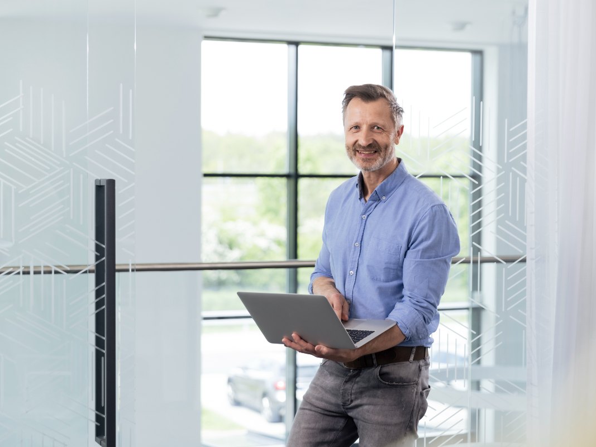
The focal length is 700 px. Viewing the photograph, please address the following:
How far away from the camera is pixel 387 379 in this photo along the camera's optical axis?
1.70m

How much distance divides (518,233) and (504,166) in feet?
0.79

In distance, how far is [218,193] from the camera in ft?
24.3

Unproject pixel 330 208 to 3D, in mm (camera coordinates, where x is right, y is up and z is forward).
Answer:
(91, 43, 1950)

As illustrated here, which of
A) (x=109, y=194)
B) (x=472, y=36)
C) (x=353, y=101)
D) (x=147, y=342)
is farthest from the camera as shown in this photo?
(x=147, y=342)

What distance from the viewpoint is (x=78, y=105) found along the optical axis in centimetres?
222

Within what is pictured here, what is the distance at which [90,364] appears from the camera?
2.24 metres

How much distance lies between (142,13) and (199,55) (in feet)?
1.75

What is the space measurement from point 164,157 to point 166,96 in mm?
445

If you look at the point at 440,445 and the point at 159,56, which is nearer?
the point at 440,445

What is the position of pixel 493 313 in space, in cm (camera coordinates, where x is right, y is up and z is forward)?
(70, -32, 251)

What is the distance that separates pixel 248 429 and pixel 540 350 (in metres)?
3.93

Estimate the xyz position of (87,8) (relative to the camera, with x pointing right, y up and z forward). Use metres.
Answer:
(-0.66, 0.67, 2.20)

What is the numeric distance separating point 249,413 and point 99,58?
14.1 feet

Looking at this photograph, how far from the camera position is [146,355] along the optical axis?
15.7ft

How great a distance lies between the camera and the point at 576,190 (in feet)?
7.30

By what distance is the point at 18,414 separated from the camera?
2.19 meters

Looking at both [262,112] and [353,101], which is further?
[262,112]

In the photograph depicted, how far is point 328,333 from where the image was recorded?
1543 millimetres

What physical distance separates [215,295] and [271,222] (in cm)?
101

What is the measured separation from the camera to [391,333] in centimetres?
163

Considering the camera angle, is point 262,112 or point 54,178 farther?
point 262,112

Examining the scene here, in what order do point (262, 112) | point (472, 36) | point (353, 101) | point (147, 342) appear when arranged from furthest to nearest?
point (262, 112)
point (147, 342)
point (472, 36)
point (353, 101)
